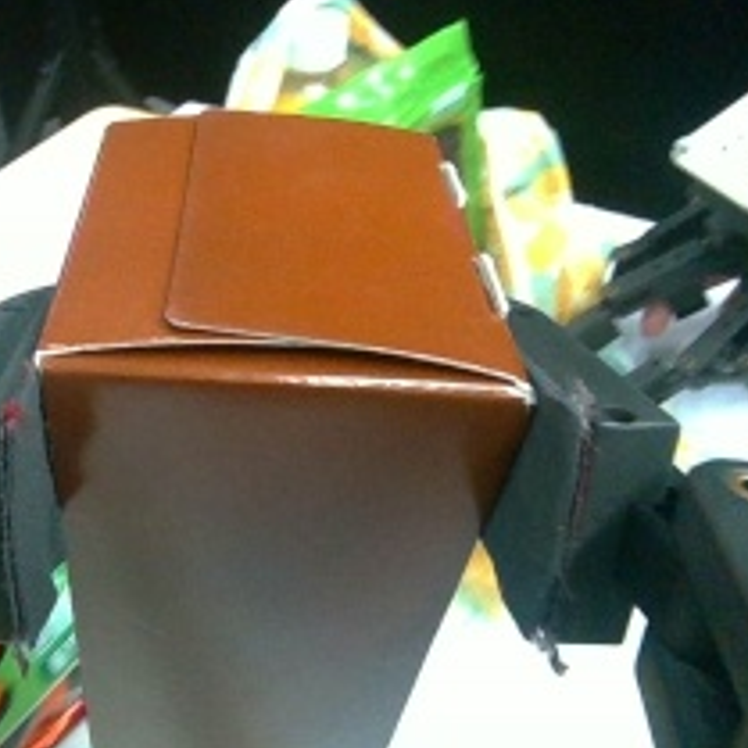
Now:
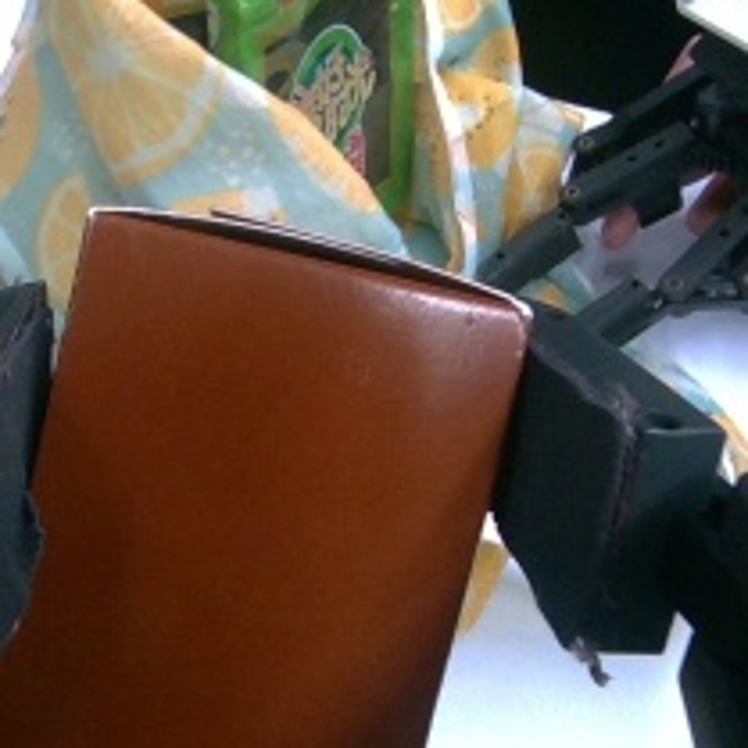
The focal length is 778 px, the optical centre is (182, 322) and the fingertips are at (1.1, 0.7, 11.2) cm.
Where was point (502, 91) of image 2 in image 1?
[555, 213]
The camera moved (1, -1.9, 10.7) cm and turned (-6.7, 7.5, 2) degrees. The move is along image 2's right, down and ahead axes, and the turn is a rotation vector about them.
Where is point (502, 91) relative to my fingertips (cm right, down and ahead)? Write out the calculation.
Match in image 1: (555, 213)
Lens distortion: small
With the camera's turn undone = (555, 213) rotated by (6.7, -7.5, -2) degrees = (438, 115)
Parallax in x = 438 - 502 = -64 px
Pixels from centre = 438 - 182 = 256 px
Depth = (focal length * move right - pixels from centre * move ahead) / parallax = (778 * 1 - 256 * 10.7) / (-64) = (778 - 2739.2) / (-64) = -1961.2 / (-64) = 30.6 cm
Right of the camera: about 12.7 cm
Down from the camera: about -9.2 cm
From the fingertips = (right, down, depth) - fingertips = (12.7, -9.2, 30.6) - (1.1, 0.7, 11.2) = (11.6, -9.9, 19.4) cm
Would closing now pinch that exact spot? no
